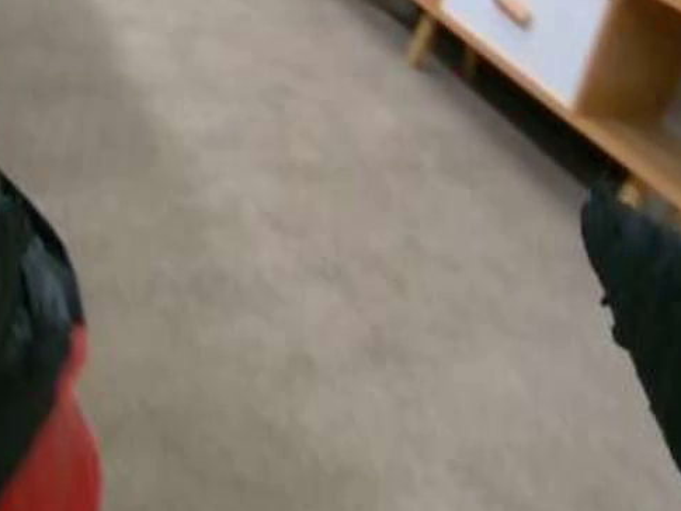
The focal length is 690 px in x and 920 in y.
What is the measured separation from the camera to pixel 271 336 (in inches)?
36.44

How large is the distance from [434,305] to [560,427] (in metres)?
0.227

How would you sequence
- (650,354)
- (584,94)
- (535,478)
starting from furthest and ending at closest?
1. (584,94)
2. (535,478)
3. (650,354)

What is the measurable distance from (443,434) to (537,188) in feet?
2.542

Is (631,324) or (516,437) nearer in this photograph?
(631,324)

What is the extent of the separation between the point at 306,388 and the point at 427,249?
421mm

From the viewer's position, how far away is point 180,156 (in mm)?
1190

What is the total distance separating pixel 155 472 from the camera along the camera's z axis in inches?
27.96

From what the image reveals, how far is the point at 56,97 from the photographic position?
3.925 ft

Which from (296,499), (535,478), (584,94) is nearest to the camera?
(296,499)

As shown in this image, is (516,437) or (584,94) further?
(584,94)

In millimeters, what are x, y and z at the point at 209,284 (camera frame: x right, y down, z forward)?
(-188, 29, 966)

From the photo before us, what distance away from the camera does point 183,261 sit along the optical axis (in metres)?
0.977

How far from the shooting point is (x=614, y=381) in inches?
44.10

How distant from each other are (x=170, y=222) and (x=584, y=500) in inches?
25.16

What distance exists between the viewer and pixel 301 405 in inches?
33.62

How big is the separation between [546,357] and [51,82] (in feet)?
3.094

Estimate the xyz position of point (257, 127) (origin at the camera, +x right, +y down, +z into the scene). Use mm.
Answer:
(-170, -196, 1365)

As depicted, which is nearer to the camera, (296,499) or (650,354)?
(650,354)

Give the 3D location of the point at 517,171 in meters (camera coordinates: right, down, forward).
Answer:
(0.389, -0.144, 1.597)

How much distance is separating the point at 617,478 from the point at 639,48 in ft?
2.588

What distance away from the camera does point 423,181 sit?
141.7cm

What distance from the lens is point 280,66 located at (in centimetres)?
164.0
